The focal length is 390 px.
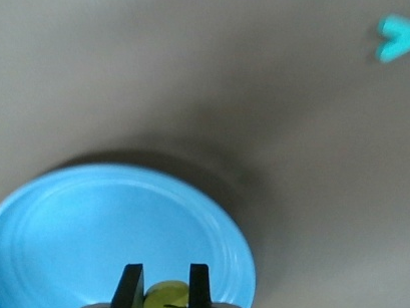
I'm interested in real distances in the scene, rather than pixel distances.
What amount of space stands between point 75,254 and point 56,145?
0.087 metres

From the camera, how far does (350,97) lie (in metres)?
0.250

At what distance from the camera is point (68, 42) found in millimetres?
230

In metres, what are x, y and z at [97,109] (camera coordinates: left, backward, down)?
(0.070, -0.249, -0.029)

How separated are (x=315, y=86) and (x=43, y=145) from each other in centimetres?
18.3

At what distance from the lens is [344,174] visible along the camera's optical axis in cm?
27.5

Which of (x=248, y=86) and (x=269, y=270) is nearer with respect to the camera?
(x=248, y=86)

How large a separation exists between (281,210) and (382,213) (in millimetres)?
75

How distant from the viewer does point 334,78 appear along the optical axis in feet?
0.801

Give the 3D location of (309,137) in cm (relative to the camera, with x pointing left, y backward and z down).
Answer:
(-6.9, -26.2, -1.1)

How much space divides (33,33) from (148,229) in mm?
151

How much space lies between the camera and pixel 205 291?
0.138m

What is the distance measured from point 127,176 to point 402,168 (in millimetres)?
188

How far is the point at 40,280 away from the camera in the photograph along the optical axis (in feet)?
0.974

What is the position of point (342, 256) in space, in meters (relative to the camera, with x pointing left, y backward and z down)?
(-0.106, -0.307, 0.079)

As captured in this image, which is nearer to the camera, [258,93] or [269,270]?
[258,93]

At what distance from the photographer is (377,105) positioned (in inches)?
9.94

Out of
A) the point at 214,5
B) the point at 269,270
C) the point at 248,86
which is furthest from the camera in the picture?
the point at 269,270

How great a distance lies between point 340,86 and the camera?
246mm

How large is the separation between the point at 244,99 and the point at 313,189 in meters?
0.084

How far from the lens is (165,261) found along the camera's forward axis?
29.4cm

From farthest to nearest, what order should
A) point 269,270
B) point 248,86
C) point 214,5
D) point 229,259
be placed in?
1. point 269,270
2. point 229,259
3. point 248,86
4. point 214,5

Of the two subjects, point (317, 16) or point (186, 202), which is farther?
point (186, 202)
